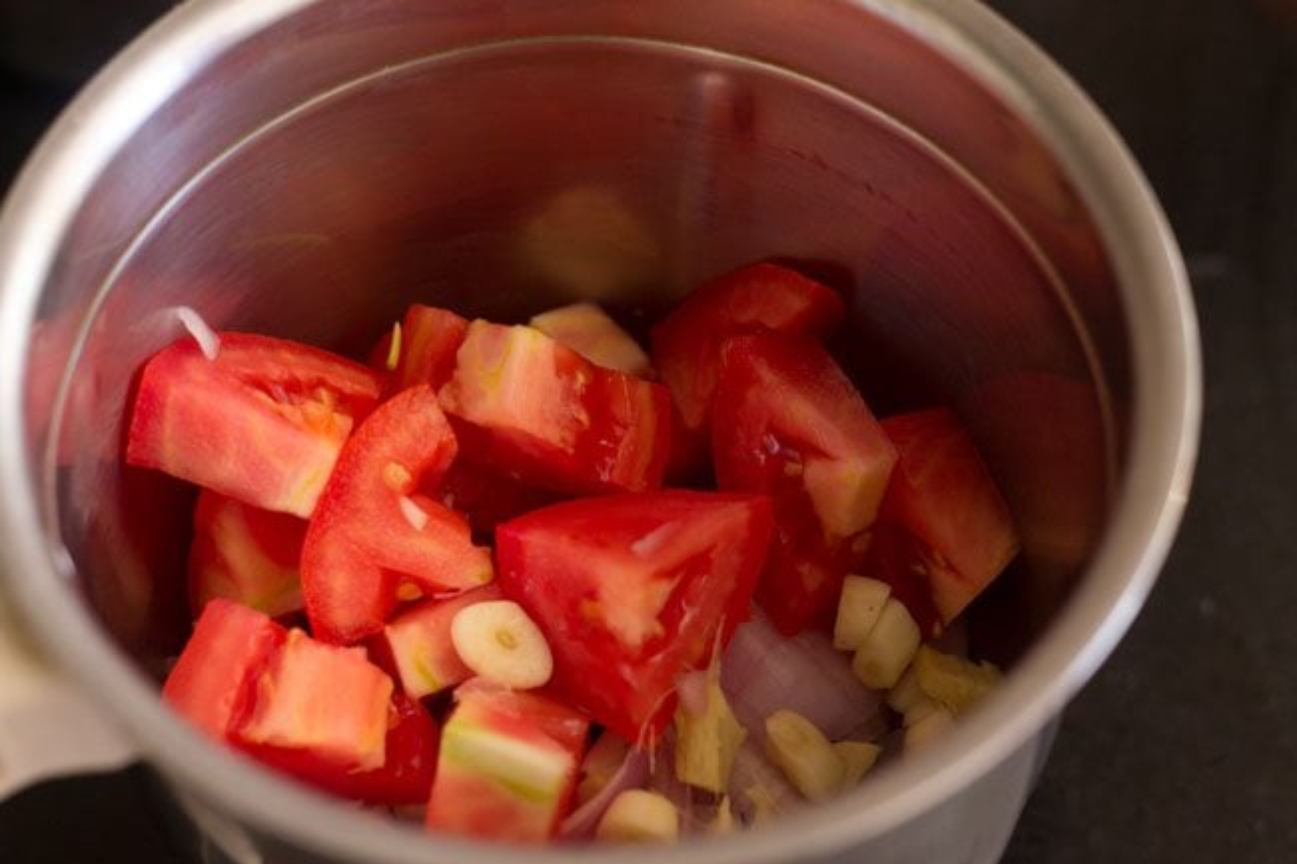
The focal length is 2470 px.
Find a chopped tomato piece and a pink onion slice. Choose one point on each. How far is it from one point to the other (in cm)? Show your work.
Chopped tomato piece: pixel (801, 467), depth ≈ 24.7 cm
Pink onion slice: pixel (797, 683), depth ≈ 24.9 cm
Difference across the image ≈ 2.2 cm
Depth difference = 24.9 − 24.7 = 0.2 cm
Distance = √(difference across the image² + depth difference²) = √(2.2² + 0.2²) = 2.2 cm
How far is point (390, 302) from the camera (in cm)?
26.6
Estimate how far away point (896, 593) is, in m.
0.25
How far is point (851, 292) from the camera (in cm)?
26.1
